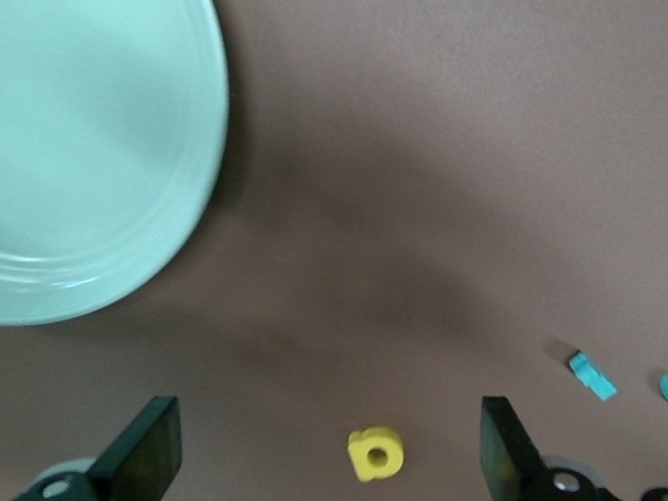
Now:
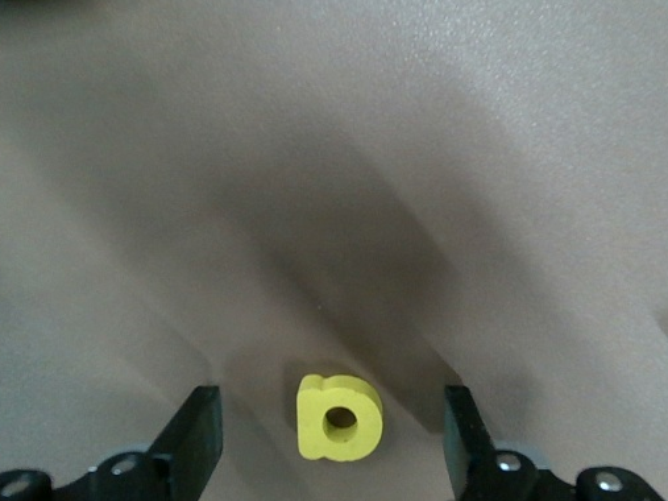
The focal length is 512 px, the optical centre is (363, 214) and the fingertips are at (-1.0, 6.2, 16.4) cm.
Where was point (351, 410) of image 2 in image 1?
[382, 448]
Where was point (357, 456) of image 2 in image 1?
[390, 474]
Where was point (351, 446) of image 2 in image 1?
[385, 469]
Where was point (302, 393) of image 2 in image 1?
[351, 444]
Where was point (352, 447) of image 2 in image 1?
[386, 469]
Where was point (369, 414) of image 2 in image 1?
[393, 448]
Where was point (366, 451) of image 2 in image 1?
[395, 470]
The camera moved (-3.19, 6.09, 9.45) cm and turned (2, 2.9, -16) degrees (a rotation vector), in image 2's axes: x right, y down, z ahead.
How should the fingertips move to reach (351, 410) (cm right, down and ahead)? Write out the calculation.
In image 1: (382, 448)
Lens distortion: small
With the camera's turn undone = (382, 448) rotated by (-2, -2.9, 16) degrees = (287, 463)
Parallax in x = 287 - 351 = -64 px
Pixels from centre = 287 - 363 = -76 px
Depth = (focal length * move right - pixels from centre * move ahead) / parallax = (512 * (-3.19) - (-76) * 9.45) / (-64) = (-1633.28 - (-718.2)) / (-64) = -915.08 / (-64) = 14.3 cm
Right of the camera = (x - centre x) * depth / focal length = (351 - 363) * 14.3 / 512 = -0.3 cm
Down from the camera = (y - centre y) * depth / focal length = (410 - 214) * 14.3 / 512 = 5.5 cm
From the fingertips = (right, down, depth) - fingertips = (-0.3, 5.5, 14.3) - (-1.0, 6.2, 16.4) = (0.7, -0.7, -2.1) cm
Would the fingertips close on that exact spot? yes
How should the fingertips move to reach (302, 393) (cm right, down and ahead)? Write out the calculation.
In image 1: (351, 444)
Lens distortion: small
With the camera's turn undone = (351, 444) rotated by (-2, -2.9, 16) degrees = (258, 451)
Parallax in y = 451 - 393 = 58 px
Pixels from centre = 451 - 214 = 237 px
Depth = (focal length * move down - pixels from centre * move ahead) / parallax = (512 * 6.09 - 237 * 9.45) / 58 = (3118.08 - 2239.65) / 58 = 878.43 / 58 = 15.1 cm
Right of the camera = (x - centre x) * depth / focal length = (302 - 363) * 15.1 / 512 = -1.8 cm
Down from the camera = (y - centre y) * depth / focal length = (393 - 214) * 15.1 / 512 = 5.3 cm
From the fingertips = (right, down, depth) - fingertips = (-1.8, 5.3, 15.1) - (-1.0, 6.2, 16.4) = (-0.8, -0.9, -1.3) cm
Would the fingertips close on that exact spot? yes
